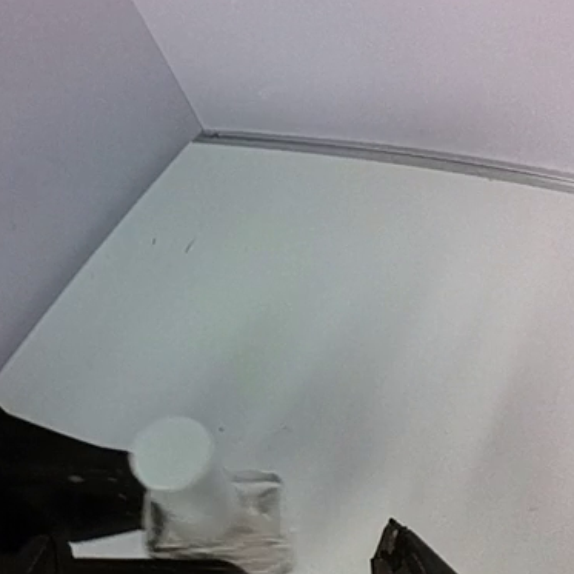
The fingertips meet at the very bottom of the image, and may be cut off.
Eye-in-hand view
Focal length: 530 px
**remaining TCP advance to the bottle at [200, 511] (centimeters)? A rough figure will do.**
1 centimeter

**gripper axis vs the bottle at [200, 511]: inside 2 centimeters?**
Yes

